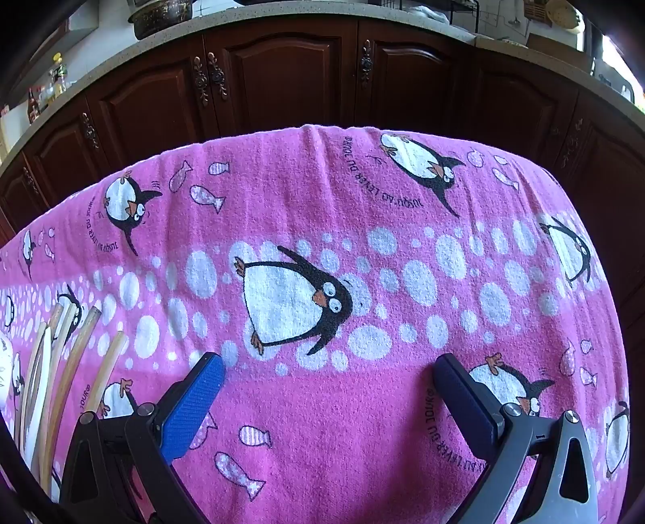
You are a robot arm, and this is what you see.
Query: What is the distance between the camera and point (x=366, y=171)?
Result: 124 mm
Query: Answer this for the image: point (x=305, y=388) closer to the camera than point (x=310, y=478)? Reply YES or NO.
Result: NO
Query: Checking: how far is point (x=151, y=151) from my camera right now?
Result: 534 mm
Query: Is point (x=385, y=97) in excess of 300 mm from the lens? Reply YES or NO.
Result: YES
Query: need distance point (x=151, y=151) to point (x=399, y=400)
Result: 845 mm
Query: What distance is there between point (x=305, y=388) and point (x=310, y=478)?
Result: 39 mm
